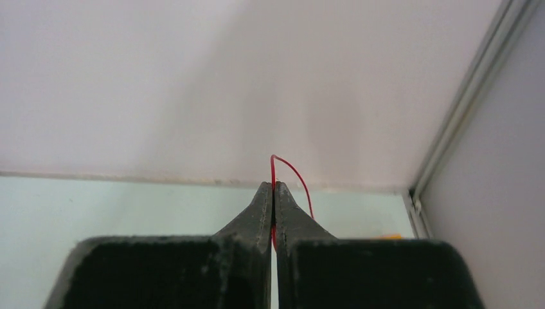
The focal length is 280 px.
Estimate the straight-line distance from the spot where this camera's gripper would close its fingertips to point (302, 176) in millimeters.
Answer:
569

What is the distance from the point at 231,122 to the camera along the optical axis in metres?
0.61

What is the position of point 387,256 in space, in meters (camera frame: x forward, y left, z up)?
(0.033, -0.014, -0.012)

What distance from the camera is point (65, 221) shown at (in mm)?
661

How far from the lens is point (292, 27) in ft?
1.52

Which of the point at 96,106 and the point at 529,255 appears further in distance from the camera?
the point at 96,106

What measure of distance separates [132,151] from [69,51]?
0.26 meters

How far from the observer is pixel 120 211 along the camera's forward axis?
0.68 m

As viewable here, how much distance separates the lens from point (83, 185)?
740 mm

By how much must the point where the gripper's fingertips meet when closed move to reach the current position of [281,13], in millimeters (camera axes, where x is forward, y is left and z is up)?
(301, -12, 249)

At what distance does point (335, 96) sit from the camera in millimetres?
549

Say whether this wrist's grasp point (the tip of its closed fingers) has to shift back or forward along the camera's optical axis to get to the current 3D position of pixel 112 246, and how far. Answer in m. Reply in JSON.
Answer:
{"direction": "back", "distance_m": 0.116}

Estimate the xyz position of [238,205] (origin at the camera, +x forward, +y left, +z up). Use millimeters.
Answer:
(663, 88, -118)

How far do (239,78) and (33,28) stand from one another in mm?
372

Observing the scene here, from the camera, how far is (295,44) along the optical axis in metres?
0.48

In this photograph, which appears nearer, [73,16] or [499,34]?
[499,34]

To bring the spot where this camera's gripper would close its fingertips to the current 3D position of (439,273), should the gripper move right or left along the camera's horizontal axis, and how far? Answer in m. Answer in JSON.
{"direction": "right", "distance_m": 0.020}

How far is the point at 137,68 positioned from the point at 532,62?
648 millimetres

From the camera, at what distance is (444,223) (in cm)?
59.1

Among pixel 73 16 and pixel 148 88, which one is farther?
pixel 148 88

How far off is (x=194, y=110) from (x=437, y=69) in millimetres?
481

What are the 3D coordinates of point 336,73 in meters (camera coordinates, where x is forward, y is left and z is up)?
(0.515, -0.115, 0.154)

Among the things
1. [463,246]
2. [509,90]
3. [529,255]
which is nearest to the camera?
[529,255]

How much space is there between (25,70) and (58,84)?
6.0 cm

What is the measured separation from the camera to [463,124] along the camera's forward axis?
53.6 centimetres

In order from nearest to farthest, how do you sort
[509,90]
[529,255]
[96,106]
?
[529,255] → [509,90] → [96,106]

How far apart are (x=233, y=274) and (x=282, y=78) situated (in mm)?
521
